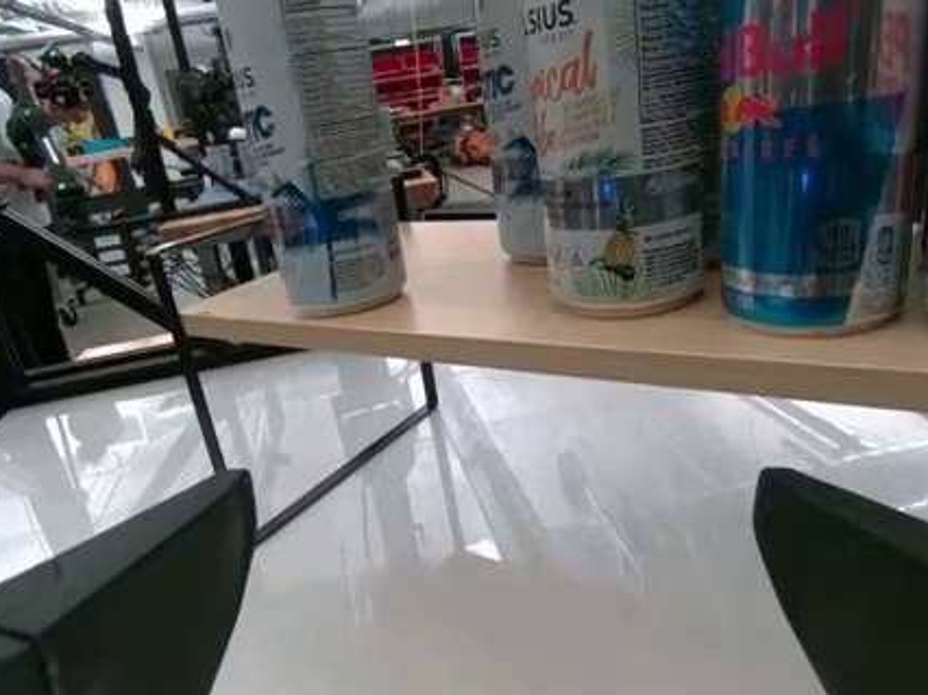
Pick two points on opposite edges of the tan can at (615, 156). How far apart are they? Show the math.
Physical size: about 5.4 cm
Opposite edges: (538, 160), (704, 153)
Apparent size = sqrt((704 - 538)^2 + (160 - 153)^2) = 166 px
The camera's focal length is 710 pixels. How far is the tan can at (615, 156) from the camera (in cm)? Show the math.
Depth = focal length * physical size / apparent size = 710 * 5.4 / 166 = 23.1 cm
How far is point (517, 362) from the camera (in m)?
0.249
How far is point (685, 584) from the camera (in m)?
0.343
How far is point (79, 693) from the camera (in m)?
0.064
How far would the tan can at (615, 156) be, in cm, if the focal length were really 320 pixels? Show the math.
Depth = focal length * physical size / apparent size = 320 * 5.4 / 166 = 10.4 cm
